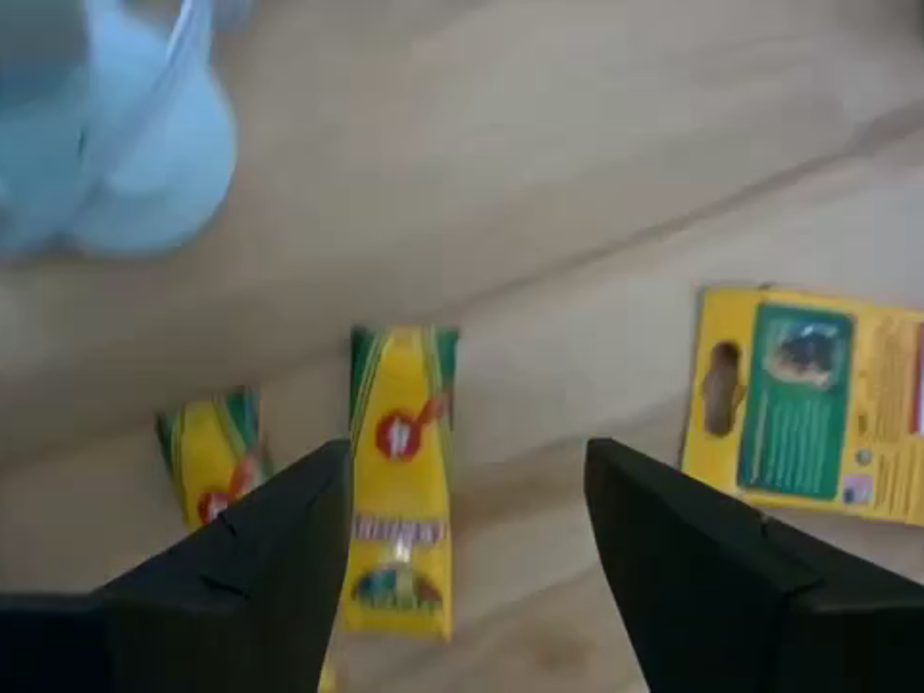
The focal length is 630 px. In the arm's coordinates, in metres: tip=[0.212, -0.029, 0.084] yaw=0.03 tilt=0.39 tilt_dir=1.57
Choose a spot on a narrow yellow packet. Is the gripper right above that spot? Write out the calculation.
Narrow yellow packet: at (397, 584)
Where the gripper would land: (448, 427)
Offset right in the picture ≈ -0.015 m
Offset up in the picture ≈ -0.047 m
Picture right, in the arm's axes = (cos(yaw), sin(yaw)) = (cos(0.03), sin(0.03)) = (1.000, 0.030)
Picture up, in the arm's axes = (-sin(yaw), cos(yaw)) = (-0.030, 1.000)
Move = offset right × picture right + offset up × picture up = -0.015 × (1.000, 0.030) + (-0.047) × (-0.030, 1.000) = (-0.014, -0.047) m
Target = tip + move = (0.212, -0.029) + (-0.014, -0.047) = (0.198, -0.076) m
Distance to move = √((-0.014)² + (-0.047)²) = 0.049 m
Lined up (within 0.02 m)? 0.049 ≥ 0.02, so no
